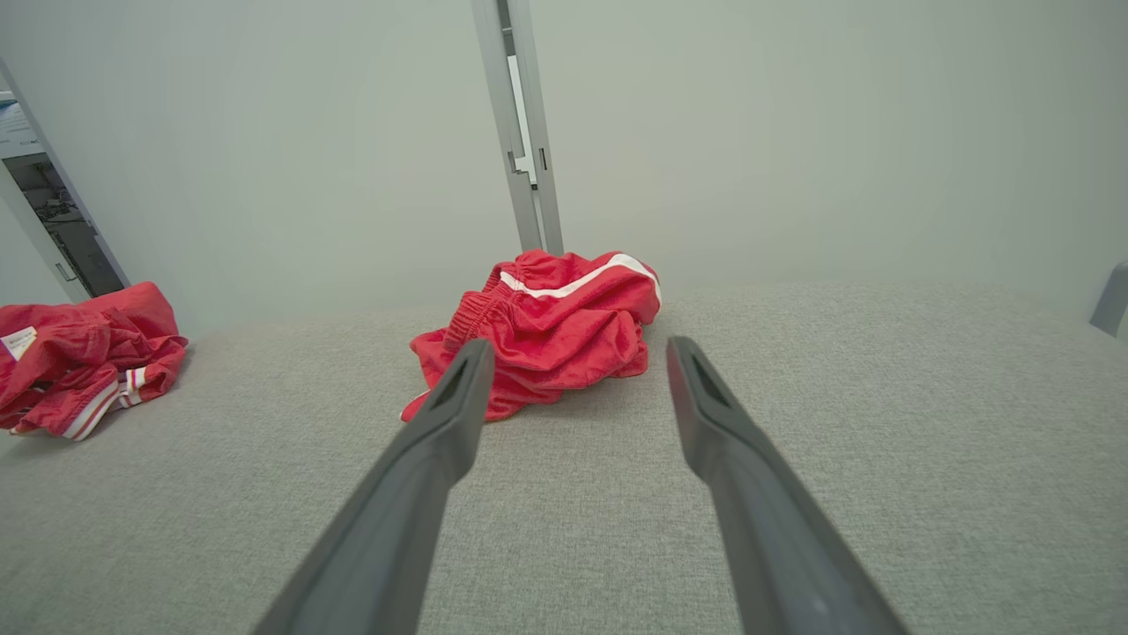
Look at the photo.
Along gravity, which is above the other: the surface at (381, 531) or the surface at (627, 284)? The surface at (381, 531)
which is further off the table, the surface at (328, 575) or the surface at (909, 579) The surface at (328, 575)
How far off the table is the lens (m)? 0.213 m
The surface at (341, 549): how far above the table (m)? 0.165 m
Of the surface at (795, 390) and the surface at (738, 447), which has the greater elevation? The surface at (738, 447)
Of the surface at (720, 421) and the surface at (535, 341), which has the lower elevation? The surface at (535, 341)
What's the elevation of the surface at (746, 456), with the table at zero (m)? 0.153 m
